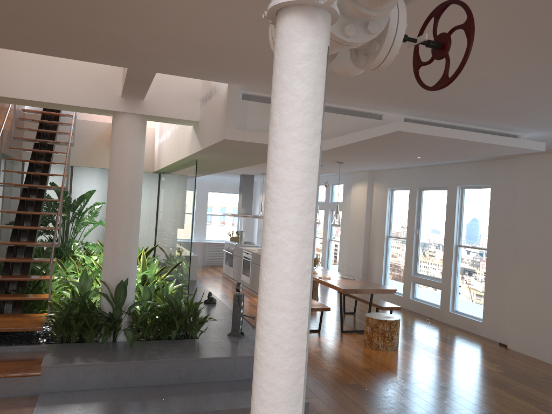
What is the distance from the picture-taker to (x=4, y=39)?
3039 mm

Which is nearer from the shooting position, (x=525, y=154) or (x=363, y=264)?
(x=525, y=154)

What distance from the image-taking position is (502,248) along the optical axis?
709cm

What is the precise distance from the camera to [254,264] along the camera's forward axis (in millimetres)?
9694

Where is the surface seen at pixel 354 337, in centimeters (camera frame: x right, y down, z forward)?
(112, 185, 676)

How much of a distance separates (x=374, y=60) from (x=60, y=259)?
6.71 metres

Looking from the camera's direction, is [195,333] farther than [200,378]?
Yes

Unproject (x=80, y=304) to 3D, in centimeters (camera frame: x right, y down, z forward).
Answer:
(-191, 95, 466)

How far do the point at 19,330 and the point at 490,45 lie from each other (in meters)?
4.31

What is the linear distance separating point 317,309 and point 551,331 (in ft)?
9.87

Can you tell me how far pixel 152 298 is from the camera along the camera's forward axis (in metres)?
5.14

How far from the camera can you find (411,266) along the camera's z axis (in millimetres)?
9091

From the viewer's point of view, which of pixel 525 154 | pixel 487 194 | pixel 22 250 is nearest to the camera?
pixel 22 250

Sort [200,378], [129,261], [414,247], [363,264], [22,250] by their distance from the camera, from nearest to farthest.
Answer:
1. [200,378]
2. [129,261]
3. [22,250]
4. [414,247]
5. [363,264]

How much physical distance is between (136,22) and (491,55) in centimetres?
202

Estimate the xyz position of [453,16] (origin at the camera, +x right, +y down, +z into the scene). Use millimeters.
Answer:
(840, -904, 2268)

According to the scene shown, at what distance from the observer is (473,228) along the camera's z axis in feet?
25.7

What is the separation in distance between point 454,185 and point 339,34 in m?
7.57

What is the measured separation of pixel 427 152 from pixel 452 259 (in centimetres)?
308

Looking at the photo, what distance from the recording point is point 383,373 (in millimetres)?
5306

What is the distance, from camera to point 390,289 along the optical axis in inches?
270

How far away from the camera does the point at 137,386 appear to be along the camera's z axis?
13.4 feet

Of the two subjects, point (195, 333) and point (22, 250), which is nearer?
point (195, 333)
